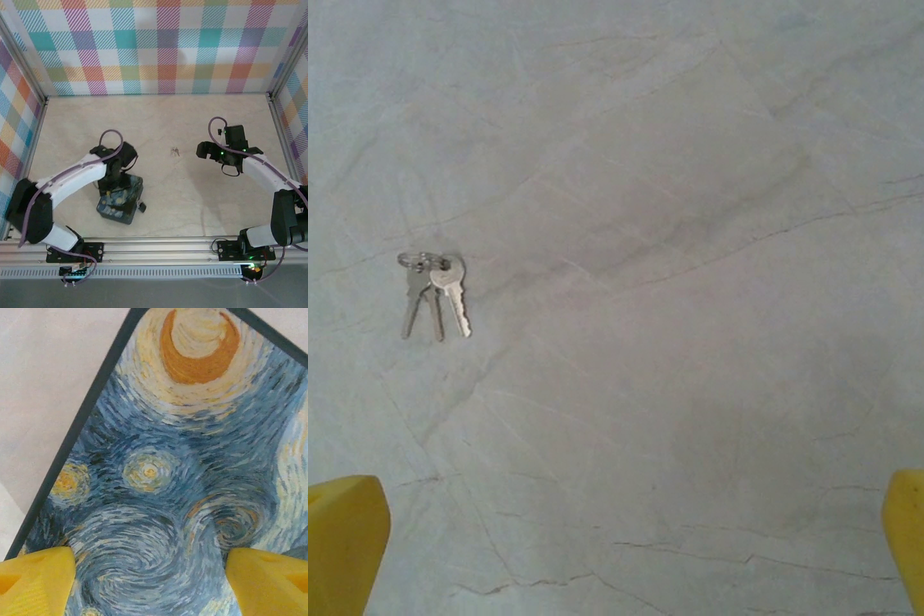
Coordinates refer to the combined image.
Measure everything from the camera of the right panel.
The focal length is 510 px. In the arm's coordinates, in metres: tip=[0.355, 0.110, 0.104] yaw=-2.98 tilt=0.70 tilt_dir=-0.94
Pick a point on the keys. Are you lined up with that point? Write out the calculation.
Keys: at (432, 293)
Where the gripper would land if it went straight down: (725, 446)
Gap right in the picture ≈ -0.134 m
Gap up in the picture ≈ 0.065 m
Picture right, in the arm's axes = (cos(yaw), sin(yaw)) = (cos(-2.98), sin(-2.98)) = (-0.987, -0.161)
Picture up, in the arm's axes = (-sin(yaw), cos(yaw)) = (0.161, -0.987)
Move = gap right · picture right + gap up · picture up = -0.134 · (-0.987, -0.161) + 0.065 · (0.161, -0.987) = (0.143, -0.043) m
Target = tip + move = (0.355, 0.110) + (0.143, -0.043) = (0.498, 0.067) m
Length of the move = √(0.143² + (-0.043)²) = 0.149 m
Lined up (within 0.02 m)? 0.149 ≥ 0.02, so no
